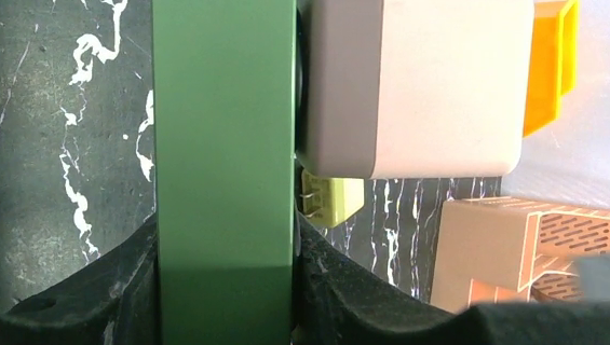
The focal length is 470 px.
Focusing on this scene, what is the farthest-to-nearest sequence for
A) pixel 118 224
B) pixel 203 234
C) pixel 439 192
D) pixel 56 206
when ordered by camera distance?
pixel 439 192, pixel 118 224, pixel 56 206, pixel 203 234

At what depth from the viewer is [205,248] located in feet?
0.31

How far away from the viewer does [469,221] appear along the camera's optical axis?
56.2 centimetres

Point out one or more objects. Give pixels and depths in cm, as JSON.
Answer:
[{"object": "green socket bar", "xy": [225, 88], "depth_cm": 8.8}, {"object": "pale pink plug", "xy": [419, 77], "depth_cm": 10.1}]

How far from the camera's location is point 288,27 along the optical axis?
0.09 m

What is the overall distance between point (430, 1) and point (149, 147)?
0.16 m

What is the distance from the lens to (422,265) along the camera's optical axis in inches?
21.50

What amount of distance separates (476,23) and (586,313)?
78mm

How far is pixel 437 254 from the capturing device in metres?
0.58

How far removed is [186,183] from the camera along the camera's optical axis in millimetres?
90

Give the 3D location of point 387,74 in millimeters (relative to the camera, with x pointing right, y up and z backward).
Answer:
(17, 20, -100)

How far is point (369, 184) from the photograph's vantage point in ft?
1.36

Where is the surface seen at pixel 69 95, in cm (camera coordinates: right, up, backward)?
(-9.8, 3.2, -18.2)

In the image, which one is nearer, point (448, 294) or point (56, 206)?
point (56, 206)

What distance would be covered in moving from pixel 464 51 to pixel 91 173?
160mm

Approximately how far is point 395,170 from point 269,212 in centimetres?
3.0

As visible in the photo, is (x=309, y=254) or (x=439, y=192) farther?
(x=439, y=192)

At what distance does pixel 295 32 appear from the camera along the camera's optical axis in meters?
0.09
